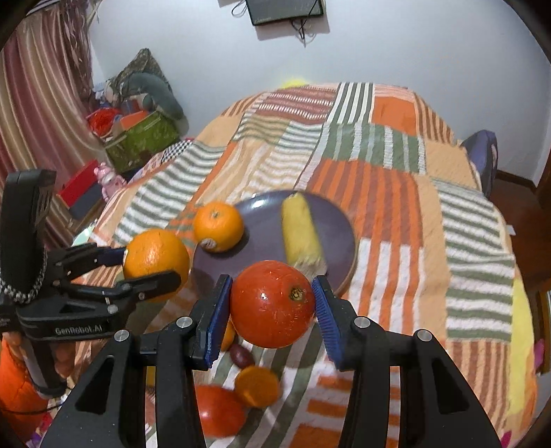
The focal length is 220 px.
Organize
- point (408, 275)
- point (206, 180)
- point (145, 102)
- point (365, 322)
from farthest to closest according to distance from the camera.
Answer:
point (145, 102), point (206, 180), point (408, 275), point (365, 322)

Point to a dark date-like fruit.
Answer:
(242, 355)

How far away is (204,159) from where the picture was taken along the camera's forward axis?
0.443m

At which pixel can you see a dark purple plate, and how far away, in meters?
[263,238], 0.269 meters

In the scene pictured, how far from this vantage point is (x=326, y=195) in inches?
11.75

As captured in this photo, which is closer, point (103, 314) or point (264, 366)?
point (103, 314)

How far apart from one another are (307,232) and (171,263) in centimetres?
13.1

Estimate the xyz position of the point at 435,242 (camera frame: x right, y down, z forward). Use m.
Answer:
(0.192, 0.020, 0.207)

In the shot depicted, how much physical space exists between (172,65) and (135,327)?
5.398 feet

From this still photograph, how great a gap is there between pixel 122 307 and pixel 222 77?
1.478m

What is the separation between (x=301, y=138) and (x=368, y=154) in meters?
0.143

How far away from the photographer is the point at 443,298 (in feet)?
0.547

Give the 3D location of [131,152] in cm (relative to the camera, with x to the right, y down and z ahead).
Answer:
(-99.4, -50.2, 120.7)

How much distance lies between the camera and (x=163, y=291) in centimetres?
14.2

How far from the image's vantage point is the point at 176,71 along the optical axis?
1146 mm

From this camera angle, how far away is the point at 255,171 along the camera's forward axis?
354 millimetres

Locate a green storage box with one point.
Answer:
(144, 136)

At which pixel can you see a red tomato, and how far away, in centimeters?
(272, 308), 9.2 centimeters

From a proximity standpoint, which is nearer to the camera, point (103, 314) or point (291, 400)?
point (103, 314)

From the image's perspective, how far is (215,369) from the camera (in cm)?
16.3

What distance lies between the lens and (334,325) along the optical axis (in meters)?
0.075
